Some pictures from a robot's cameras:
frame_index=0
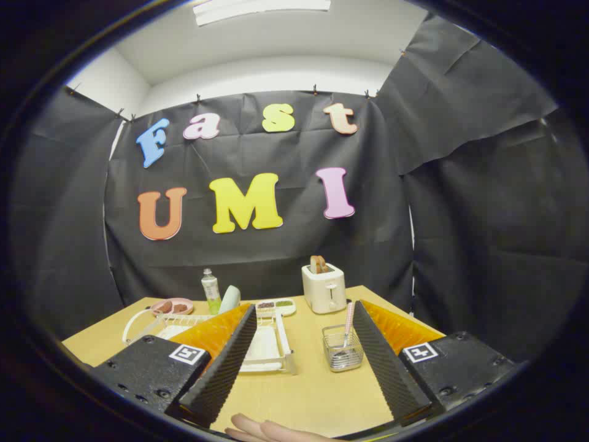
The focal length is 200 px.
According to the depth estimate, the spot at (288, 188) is 38 in from the camera.
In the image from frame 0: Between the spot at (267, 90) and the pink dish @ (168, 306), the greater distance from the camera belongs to the spot at (267, 90).
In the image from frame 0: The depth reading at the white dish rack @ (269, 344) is 17 in.
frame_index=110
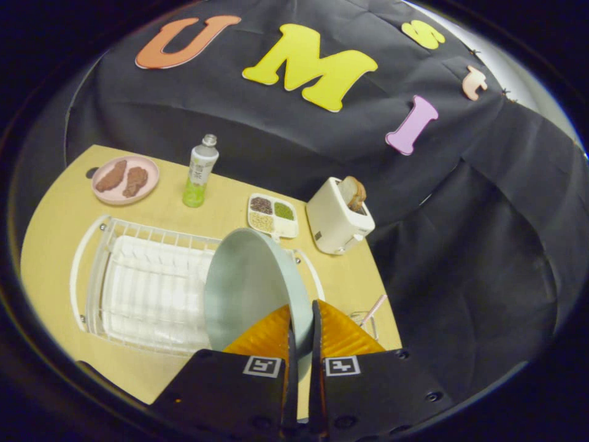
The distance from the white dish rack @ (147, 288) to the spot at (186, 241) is 6 in.
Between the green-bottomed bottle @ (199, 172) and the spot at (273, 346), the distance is 17 in.
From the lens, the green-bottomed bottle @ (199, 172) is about 16 in away.
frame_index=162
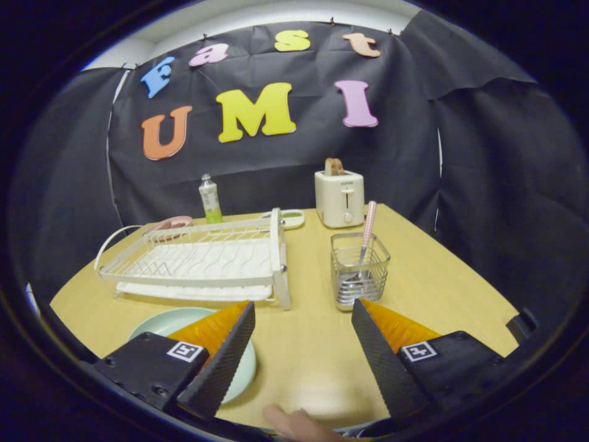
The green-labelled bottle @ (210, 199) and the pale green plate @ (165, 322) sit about 19 in from each other.
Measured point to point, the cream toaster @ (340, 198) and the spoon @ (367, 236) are 9 in apart.
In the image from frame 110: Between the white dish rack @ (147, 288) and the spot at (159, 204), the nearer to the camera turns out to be the white dish rack @ (147, 288).
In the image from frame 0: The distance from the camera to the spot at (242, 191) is 37 in.
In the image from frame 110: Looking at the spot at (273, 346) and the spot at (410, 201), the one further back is the spot at (410, 201).
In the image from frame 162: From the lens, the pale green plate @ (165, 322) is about 8 in away.
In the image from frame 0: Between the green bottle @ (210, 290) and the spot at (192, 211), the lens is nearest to the green bottle @ (210, 290).
